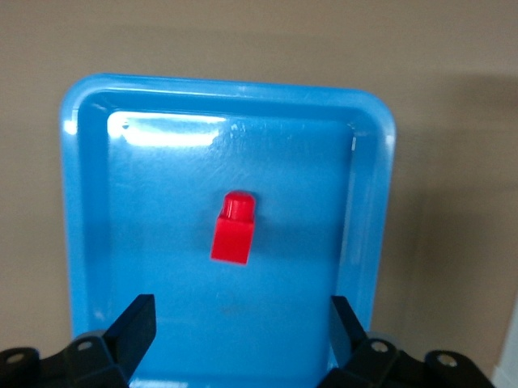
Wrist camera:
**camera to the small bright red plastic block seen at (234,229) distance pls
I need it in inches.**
roughly 10.2in

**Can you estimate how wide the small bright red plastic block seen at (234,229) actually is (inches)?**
roughly 1.3in

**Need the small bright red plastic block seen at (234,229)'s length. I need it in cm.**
roughly 6.1cm

